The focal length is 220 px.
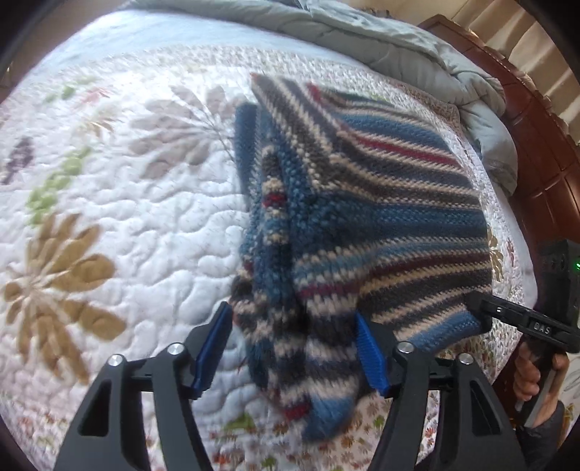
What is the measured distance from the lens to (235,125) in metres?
0.205

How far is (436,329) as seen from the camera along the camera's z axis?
0.488 feet

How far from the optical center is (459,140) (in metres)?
0.477

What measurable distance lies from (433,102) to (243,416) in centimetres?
84.9

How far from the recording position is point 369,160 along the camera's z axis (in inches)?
6.47

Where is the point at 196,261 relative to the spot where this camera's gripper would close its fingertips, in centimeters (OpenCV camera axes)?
(-6.5, -2.4, 1.7)

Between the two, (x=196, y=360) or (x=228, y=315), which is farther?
(x=228, y=315)

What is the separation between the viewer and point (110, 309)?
11.2 cm

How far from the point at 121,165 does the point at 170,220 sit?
8.4 centimetres

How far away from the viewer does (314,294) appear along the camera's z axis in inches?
4.26

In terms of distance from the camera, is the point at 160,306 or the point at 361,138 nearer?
the point at 160,306

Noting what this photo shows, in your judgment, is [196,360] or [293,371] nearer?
[196,360]

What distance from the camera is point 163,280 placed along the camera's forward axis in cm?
13.4

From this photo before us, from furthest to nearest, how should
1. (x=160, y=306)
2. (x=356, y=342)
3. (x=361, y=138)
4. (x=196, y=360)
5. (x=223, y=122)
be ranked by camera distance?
(x=223, y=122), (x=361, y=138), (x=160, y=306), (x=356, y=342), (x=196, y=360)

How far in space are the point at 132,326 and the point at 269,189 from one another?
0.424 ft

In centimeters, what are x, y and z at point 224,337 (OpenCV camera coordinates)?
(-3.0, 4.2, 9.5)

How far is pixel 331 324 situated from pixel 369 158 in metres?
0.135

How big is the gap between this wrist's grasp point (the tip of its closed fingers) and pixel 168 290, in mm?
82

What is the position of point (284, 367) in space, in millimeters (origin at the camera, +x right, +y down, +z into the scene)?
(-3, 65, 108)

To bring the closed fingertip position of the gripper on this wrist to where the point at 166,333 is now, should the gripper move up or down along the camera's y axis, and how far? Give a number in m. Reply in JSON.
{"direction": "down", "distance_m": 0.022}

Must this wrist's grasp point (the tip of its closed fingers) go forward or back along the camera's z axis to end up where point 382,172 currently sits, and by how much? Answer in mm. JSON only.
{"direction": "forward", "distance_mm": 35}

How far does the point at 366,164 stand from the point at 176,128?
188 millimetres

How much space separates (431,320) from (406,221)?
8.5 cm

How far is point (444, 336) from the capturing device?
5.92 inches

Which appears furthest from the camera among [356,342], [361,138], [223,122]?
[223,122]

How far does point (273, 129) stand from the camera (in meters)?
0.148

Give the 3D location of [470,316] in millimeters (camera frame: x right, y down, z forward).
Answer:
(189, 73, 166)
